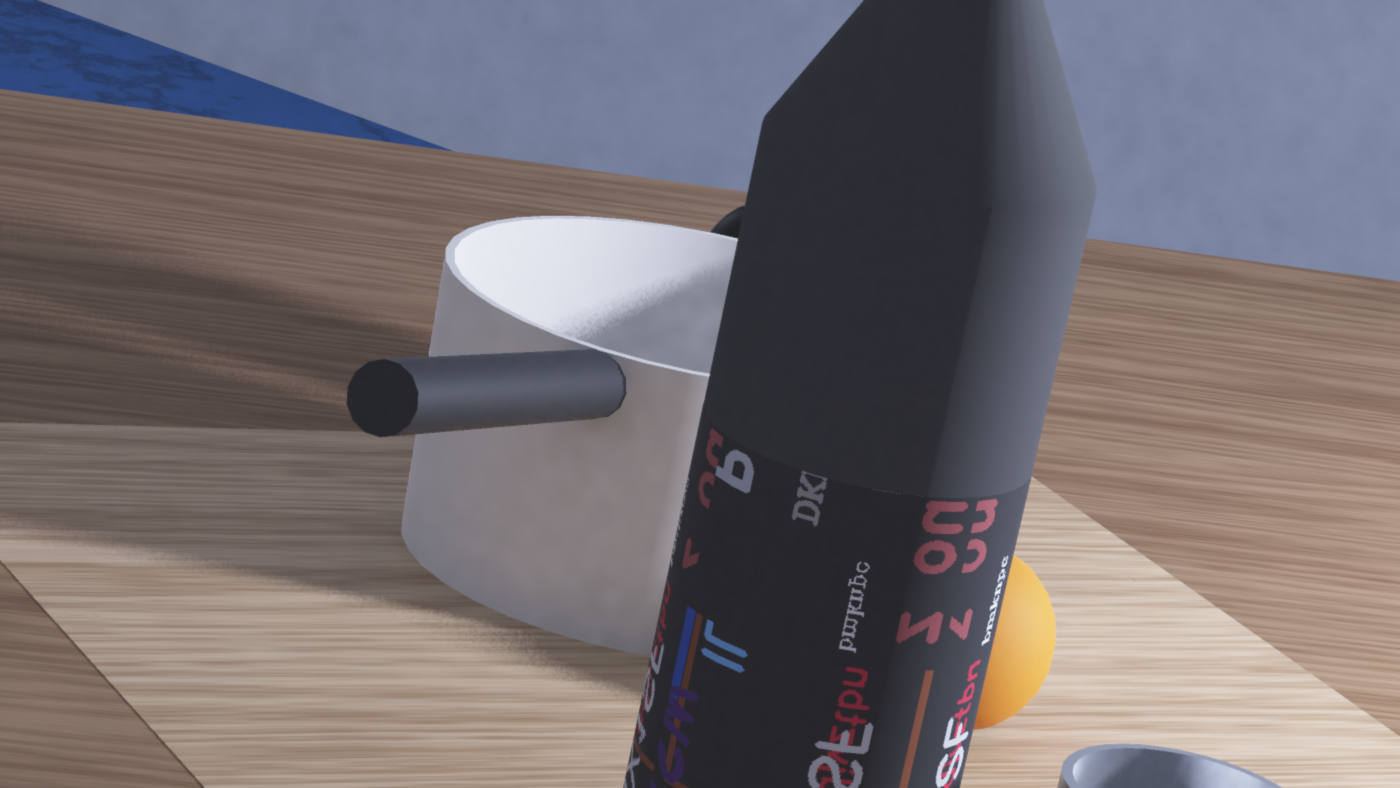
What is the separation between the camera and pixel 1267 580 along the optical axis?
68.33 inches

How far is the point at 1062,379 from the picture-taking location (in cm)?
193.0

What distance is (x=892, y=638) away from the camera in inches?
48.98

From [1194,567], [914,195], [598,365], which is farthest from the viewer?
[1194,567]

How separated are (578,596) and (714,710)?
278 mm

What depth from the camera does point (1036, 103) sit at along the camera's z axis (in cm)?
122.2

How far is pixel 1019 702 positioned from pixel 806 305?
31.6 cm

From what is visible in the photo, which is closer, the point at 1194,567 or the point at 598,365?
the point at 598,365

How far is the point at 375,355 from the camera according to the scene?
1780 mm

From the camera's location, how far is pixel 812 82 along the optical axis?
4.046ft

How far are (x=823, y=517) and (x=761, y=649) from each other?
40mm

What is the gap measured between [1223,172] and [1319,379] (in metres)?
2.614

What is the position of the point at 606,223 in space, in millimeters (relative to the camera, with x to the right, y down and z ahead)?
(-32, -58, 1656)

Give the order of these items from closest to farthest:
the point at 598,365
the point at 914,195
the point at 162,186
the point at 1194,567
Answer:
the point at 914,195
the point at 598,365
the point at 1194,567
the point at 162,186

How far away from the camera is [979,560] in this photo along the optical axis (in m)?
1.251

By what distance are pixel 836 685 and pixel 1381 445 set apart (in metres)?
0.726

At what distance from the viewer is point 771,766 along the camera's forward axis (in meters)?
1.254

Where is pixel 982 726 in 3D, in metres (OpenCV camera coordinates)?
(0.088, 0.104, 1.513)

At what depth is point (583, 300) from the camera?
1662 millimetres

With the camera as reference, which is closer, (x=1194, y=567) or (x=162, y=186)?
(x=1194, y=567)

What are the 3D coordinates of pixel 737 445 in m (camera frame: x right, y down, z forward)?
(0.010, 0.013, 1.245)

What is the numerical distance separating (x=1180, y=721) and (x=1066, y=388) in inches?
14.20
